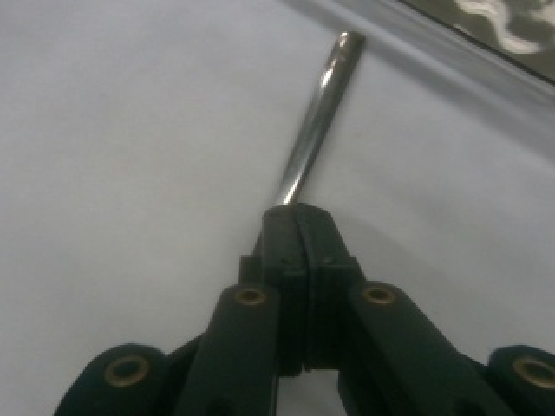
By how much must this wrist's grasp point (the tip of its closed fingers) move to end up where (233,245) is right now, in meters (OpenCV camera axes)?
(-0.017, 0.005, 0.002)

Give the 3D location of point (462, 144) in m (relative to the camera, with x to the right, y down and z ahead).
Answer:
(0.059, -0.020, 0.123)

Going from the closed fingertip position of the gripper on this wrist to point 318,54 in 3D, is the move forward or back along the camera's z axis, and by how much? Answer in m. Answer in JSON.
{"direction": "forward", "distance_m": 0.024}

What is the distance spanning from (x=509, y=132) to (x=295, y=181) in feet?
0.229

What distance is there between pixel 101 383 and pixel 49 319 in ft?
0.237

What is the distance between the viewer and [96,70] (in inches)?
5.46

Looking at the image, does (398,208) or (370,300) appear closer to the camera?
(370,300)

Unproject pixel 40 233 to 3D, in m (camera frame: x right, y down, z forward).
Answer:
(-0.077, 0.008, 0.118)

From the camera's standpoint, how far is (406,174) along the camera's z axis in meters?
0.120

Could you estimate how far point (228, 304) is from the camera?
0.066 m

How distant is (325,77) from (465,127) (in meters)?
0.049

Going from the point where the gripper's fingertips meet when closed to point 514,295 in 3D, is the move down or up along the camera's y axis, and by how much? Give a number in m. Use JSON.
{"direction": "down", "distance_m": 0.018}

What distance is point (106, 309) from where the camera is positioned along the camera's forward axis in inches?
4.30

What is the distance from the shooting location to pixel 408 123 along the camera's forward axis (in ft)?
0.412

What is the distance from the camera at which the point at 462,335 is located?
0.104 meters

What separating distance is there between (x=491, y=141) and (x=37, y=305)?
15.0 cm

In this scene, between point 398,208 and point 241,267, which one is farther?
point 398,208

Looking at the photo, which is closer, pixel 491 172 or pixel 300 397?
pixel 300 397

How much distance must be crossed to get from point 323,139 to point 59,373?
4.17 inches

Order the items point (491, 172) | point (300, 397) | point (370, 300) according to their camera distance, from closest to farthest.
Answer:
point (370, 300) < point (300, 397) < point (491, 172)

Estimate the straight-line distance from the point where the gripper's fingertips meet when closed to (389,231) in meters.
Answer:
0.030

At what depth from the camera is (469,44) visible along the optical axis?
5.28 inches

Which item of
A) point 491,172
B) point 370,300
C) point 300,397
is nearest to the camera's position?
point 370,300

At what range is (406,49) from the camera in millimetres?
136

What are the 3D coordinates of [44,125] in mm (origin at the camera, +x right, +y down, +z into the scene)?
(-84, -30, 131)

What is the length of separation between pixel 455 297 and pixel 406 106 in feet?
0.206

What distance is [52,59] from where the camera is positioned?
141mm
